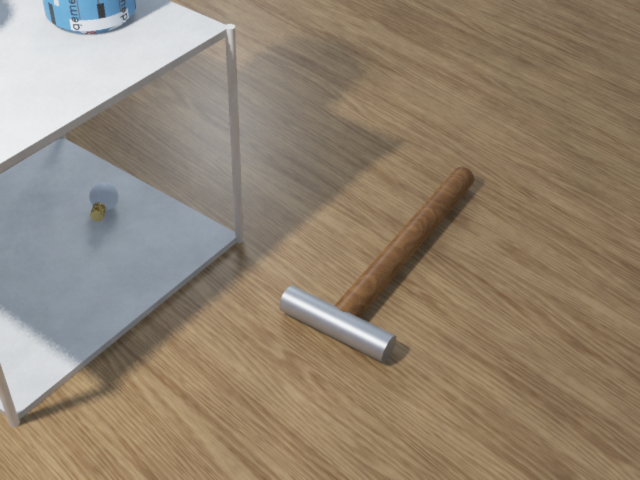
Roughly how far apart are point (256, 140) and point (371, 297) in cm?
29.1

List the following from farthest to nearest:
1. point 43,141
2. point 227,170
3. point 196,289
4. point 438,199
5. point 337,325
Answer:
point 227,170 > point 438,199 > point 196,289 > point 337,325 > point 43,141

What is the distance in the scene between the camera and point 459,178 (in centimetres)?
97.5

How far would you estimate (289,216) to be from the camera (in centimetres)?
96.1

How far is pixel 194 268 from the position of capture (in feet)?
2.92

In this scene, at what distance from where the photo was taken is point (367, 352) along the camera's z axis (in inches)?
31.97

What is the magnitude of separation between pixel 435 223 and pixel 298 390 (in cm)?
24.6

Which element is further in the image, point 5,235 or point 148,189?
point 148,189

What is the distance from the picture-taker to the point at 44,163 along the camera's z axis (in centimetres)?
100.4

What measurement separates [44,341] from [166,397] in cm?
12.7

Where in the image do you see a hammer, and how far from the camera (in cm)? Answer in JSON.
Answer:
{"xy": [376, 278], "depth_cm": 86.3}

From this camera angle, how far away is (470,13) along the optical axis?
1.29m

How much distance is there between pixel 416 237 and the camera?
0.91 m

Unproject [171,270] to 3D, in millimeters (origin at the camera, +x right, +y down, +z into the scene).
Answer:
(-144, 30, 887)

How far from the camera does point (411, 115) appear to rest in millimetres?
1102

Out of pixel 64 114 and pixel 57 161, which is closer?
pixel 64 114

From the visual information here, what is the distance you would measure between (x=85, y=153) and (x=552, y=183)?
52.1 cm

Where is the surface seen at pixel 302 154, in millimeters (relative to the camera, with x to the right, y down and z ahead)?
(-20, -97, 1040)
